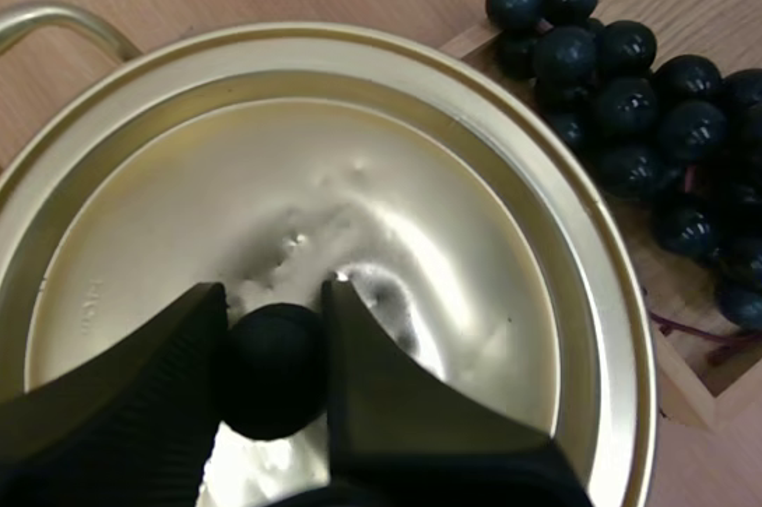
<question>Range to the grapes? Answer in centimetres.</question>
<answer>17.6 centimetres</answer>
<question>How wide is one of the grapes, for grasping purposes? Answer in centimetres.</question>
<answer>2.1 centimetres</answer>
